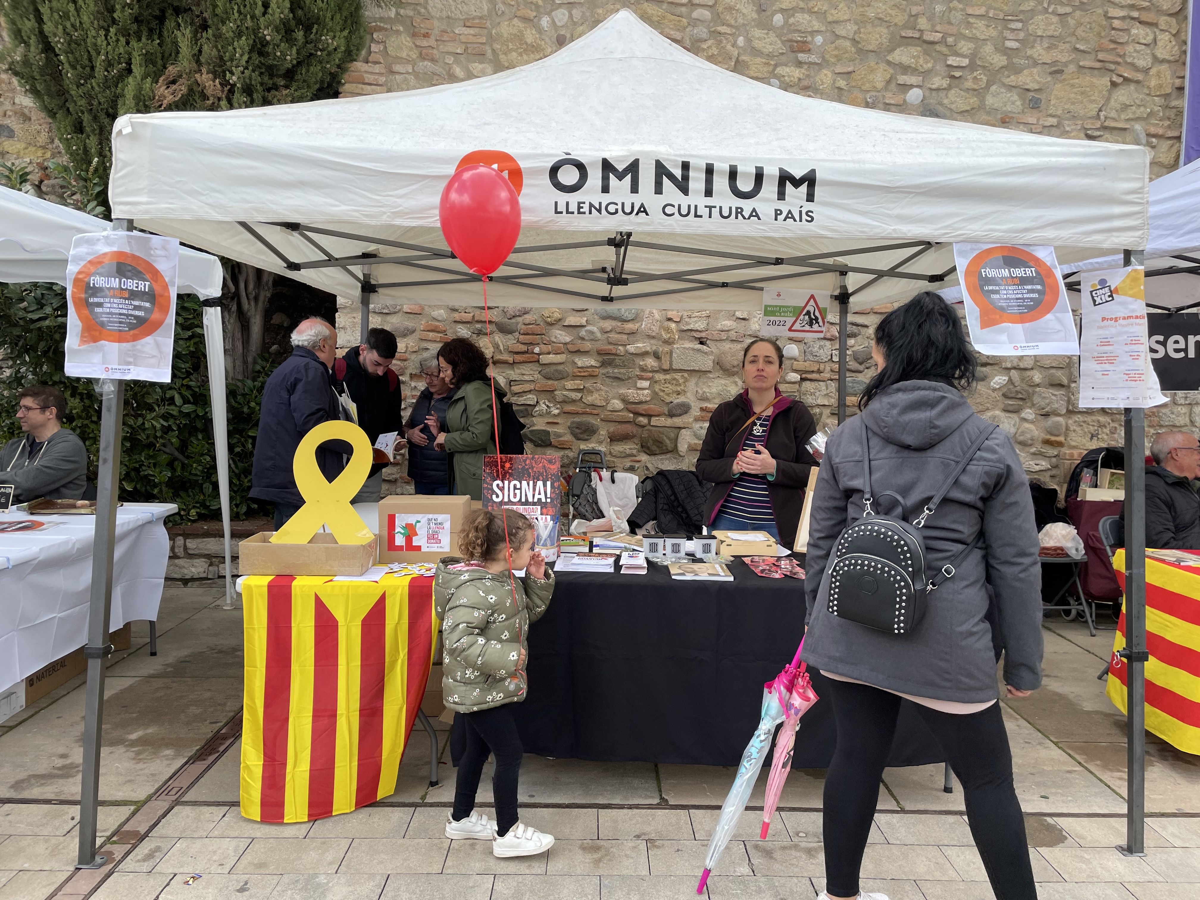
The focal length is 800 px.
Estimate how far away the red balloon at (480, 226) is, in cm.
229.1
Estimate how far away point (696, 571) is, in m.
2.791
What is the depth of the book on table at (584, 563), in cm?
289.3
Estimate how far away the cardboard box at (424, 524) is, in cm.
284.2
